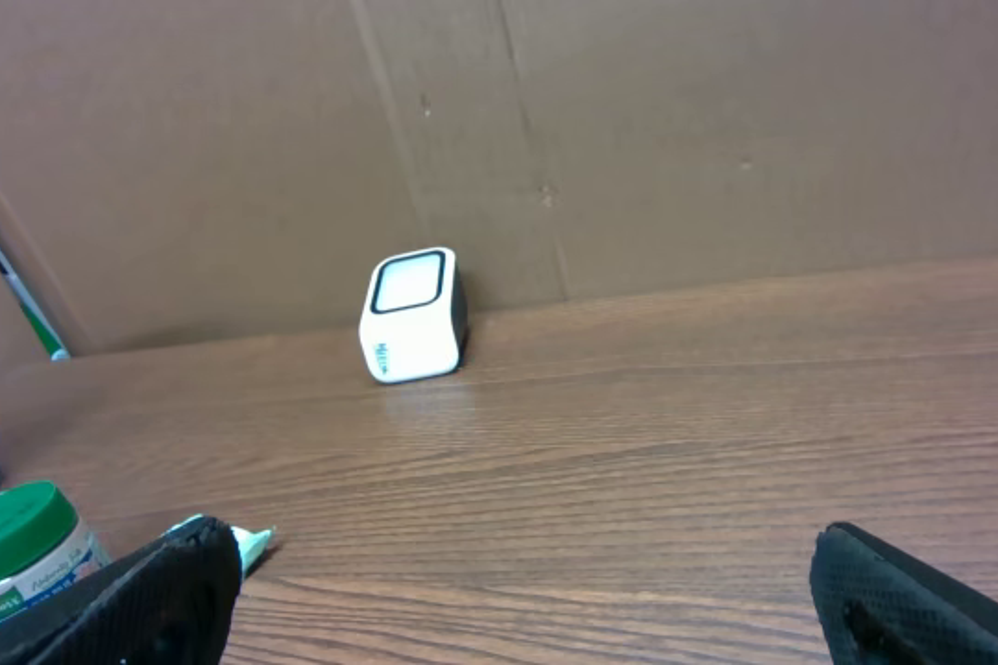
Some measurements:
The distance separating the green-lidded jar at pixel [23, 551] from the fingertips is 37.6 centimetres.
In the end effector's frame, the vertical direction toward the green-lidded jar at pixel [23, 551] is down.
